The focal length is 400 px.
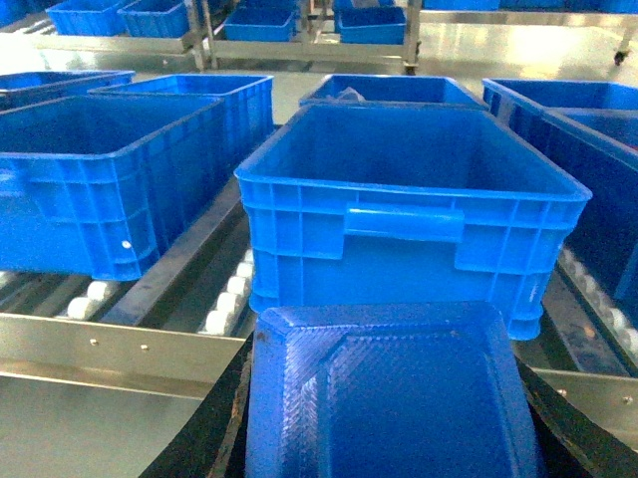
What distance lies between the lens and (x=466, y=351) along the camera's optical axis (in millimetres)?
68

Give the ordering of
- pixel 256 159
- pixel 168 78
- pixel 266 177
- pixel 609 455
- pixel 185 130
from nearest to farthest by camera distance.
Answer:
1. pixel 609 455
2. pixel 266 177
3. pixel 256 159
4. pixel 185 130
5. pixel 168 78

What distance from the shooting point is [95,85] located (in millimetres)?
1069

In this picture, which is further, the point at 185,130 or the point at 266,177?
the point at 185,130

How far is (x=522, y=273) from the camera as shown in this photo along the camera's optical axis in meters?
0.377

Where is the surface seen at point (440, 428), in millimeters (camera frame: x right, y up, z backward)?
(17, -28, -62)

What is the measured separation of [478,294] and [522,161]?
19.7 cm

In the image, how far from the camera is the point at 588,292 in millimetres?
538

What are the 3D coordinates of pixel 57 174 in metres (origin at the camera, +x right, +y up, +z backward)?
(-0.294, 0.079, -0.434)

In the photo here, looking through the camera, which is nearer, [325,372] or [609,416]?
[325,372]

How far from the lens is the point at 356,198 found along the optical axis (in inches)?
14.01

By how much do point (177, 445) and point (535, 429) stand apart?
0.190 feet

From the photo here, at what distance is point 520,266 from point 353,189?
176 mm

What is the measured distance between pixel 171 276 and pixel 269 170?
186mm

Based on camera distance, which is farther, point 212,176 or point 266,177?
point 212,176

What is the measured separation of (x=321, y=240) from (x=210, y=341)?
0.489 feet

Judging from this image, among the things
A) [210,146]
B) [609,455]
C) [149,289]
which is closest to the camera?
[609,455]

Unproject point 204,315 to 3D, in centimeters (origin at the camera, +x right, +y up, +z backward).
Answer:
(-14.9, -8.2, -48.5)

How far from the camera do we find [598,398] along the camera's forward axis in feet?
1.222

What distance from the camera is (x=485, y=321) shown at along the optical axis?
0.070 m

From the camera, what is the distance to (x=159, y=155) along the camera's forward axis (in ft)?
1.768

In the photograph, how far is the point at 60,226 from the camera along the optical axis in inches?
18.74

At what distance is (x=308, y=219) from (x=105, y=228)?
0.867ft
